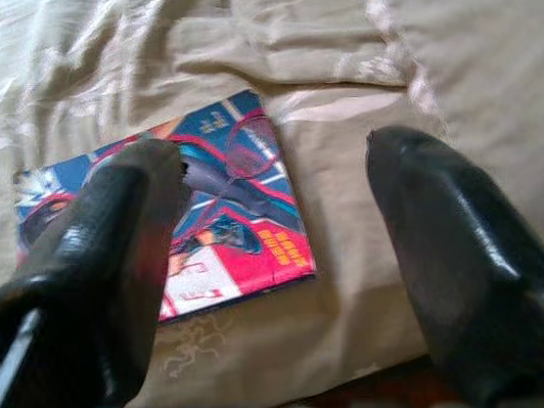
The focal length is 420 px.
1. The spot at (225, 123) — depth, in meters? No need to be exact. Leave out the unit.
0.30
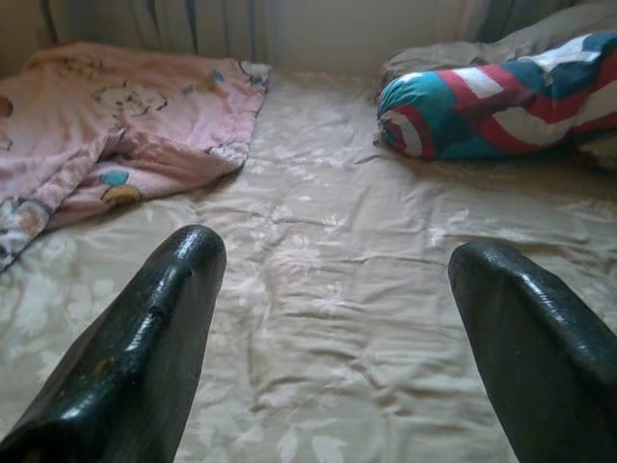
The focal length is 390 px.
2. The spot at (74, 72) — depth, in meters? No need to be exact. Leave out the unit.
1.03
